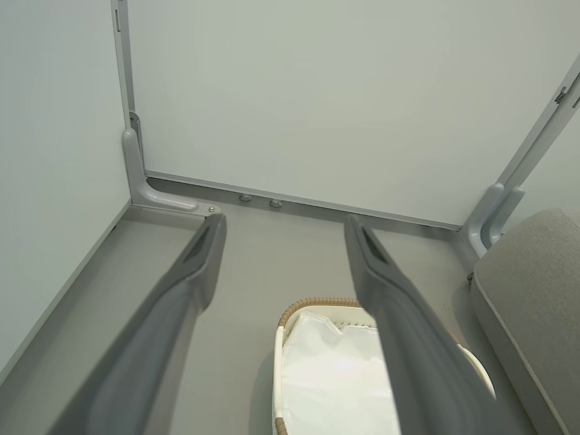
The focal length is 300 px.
- camera to the basket at column 313, row 303 distance pls
Report lengths in cm.
- Its depth is about 48.7cm.
- Is the surface at column 482, row 145 at a shallower depth than the seat at column 566, row 290?
- no
- Where along the depth axis is the surface at column 550, row 40, counting from the camera? Report lengths in cm.
- The surface at column 550, row 40 sits about 62.3cm away.
- For this photo, is the surface at column 530, row 54 or the surface at column 351, row 379 closer to the camera?
- the surface at column 351, row 379
- What's the straight distance from the seat at column 566, row 290 over to the basket at column 313, row 303? Report lengths in cm.
- About 41.7cm.
